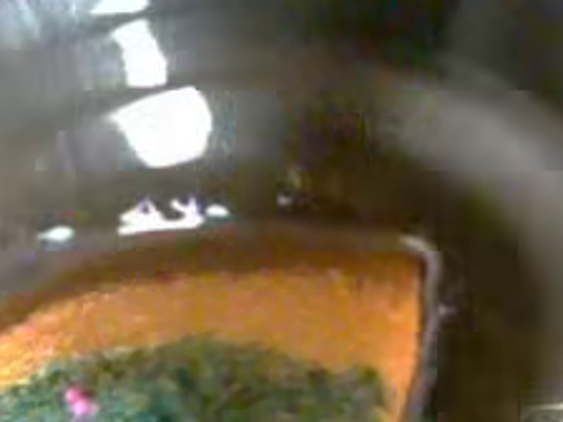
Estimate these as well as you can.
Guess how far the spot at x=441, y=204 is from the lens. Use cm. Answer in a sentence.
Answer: The camera sees the spot at x=441, y=204 at a depth of 8.0 cm.
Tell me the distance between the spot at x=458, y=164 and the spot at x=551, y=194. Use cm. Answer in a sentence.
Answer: The Euclidean distance from the spot at x=458, y=164 to the spot at x=551, y=194 measures 0.9 cm.
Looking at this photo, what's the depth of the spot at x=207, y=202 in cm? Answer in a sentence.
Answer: The camera sees the spot at x=207, y=202 at a depth of 8.0 cm.
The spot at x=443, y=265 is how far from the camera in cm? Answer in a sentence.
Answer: By my estimate, the spot at x=443, y=265 is 8.1 cm from the camera.
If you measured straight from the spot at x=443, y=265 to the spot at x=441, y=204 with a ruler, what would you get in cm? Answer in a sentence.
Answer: Taking depth into account, the spot at x=443, y=265 and the spot at x=441, y=204 are 0.6 cm apart.
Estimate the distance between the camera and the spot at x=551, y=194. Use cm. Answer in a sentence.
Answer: The camera is separated from the spot at x=551, y=194 by 8.0 cm.
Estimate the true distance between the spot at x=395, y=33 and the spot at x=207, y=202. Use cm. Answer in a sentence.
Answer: The distance of the spot at x=395, y=33 from the spot at x=207, y=202 is about 2.3 cm.
